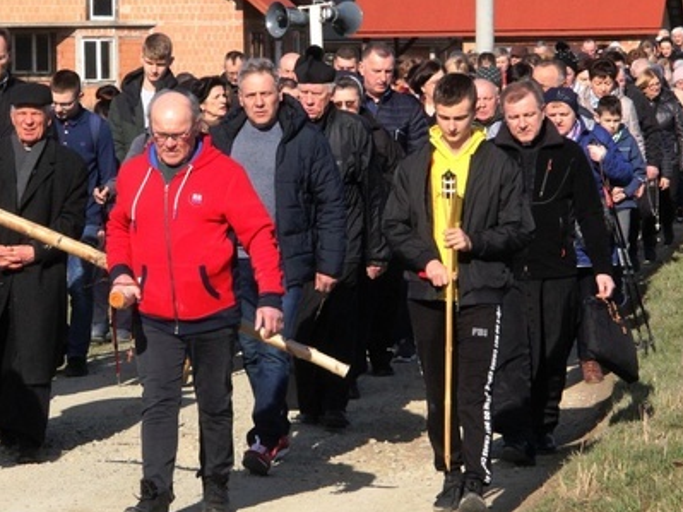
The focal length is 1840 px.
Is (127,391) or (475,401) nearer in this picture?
(475,401)

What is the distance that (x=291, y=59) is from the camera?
14166mm

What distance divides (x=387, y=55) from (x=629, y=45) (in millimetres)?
49944

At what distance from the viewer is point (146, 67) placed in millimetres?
13020

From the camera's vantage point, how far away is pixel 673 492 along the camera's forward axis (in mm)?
7924

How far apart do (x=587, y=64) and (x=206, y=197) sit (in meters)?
9.89

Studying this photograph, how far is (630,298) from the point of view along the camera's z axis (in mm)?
13282

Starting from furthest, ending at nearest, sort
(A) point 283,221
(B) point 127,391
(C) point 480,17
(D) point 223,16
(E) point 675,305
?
(D) point 223,16, (C) point 480,17, (E) point 675,305, (B) point 127,391, (A) point 283,221

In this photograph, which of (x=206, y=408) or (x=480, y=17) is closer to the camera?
(x=206, y=408)

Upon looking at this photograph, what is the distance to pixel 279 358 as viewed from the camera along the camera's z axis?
9549 mm

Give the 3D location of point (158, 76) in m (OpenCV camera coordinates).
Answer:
(-1.30, -1.28, 13.01)

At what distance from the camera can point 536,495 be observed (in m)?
8.80

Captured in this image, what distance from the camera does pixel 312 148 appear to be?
32.2 ft

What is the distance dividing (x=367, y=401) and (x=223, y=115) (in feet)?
6.77

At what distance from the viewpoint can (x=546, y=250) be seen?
32.6 ft

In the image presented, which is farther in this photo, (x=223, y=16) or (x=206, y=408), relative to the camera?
(x=223, y=16)

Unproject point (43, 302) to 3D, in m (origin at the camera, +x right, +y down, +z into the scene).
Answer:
(-1.62, 0.25, 9.92)

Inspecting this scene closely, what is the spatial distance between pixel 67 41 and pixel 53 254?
138 ft

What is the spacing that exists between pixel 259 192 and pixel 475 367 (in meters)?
1.90

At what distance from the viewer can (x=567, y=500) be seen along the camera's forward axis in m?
8.02

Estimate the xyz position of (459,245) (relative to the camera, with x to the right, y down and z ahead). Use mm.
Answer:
(528, -46, 8276)

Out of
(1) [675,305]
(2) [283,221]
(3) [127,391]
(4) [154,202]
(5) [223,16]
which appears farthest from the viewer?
(5) [223,16]

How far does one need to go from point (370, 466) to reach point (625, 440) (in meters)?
1.47
